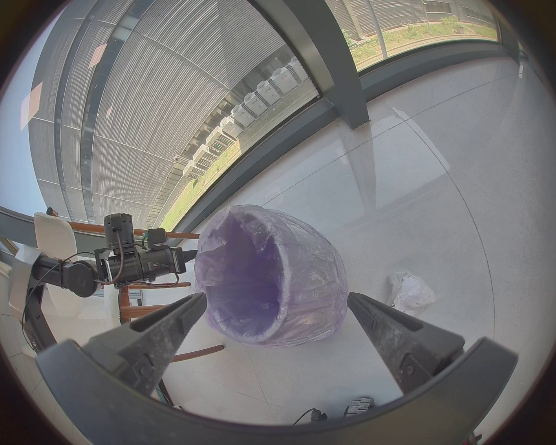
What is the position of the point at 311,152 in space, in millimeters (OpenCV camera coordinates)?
(109, -223, 438)

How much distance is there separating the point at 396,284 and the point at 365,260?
0.090 meters

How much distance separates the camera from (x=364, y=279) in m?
0.305

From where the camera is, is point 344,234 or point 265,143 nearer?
point 344,234

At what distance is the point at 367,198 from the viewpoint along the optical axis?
327mm

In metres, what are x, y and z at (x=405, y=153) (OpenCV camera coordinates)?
(0.314, -0.170, 0.275)

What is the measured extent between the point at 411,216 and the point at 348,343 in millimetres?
334

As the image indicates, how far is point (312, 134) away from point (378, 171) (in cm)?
24.3

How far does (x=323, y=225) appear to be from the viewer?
38.8 centimetres

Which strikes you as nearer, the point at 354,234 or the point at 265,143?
the point at 354,234

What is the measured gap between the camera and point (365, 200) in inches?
12.97

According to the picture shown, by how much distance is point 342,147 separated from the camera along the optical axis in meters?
0.380

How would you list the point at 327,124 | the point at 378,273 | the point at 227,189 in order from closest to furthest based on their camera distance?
1. the point at 378,273
2. the point at 327,124
3. the point at 227,189

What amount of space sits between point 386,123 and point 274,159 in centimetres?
37.4

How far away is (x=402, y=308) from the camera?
21.5 cm

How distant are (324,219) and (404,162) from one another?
252mm

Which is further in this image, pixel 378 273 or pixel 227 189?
pixel 227 189

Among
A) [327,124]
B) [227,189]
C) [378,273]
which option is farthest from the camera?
[227,189]

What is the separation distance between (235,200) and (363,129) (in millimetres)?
530

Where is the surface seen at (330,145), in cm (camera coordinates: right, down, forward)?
(15.9, -23.2, 40.3)

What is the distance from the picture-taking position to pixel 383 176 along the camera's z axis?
30.8cm

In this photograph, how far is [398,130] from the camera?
0.937 ft

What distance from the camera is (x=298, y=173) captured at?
0.456 metres
